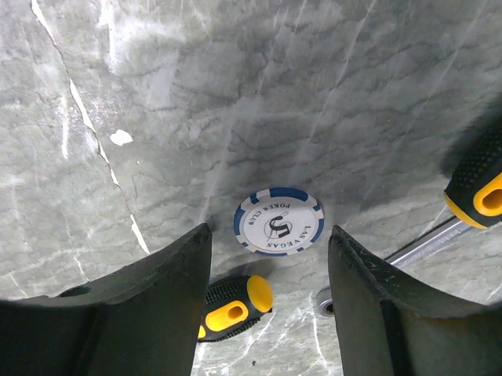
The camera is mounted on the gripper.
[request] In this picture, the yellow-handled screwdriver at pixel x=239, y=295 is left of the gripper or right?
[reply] Going by the photo, left.
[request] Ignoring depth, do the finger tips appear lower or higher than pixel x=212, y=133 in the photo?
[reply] The finger tips are lower in the photo.
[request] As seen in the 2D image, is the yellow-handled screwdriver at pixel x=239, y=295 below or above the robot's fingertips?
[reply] In the 2D image, the yellow-handled screwdriver at pixel x=239, y=295 is below the robot's fingertips.
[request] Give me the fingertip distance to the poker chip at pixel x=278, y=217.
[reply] Close to 0.007 metres.
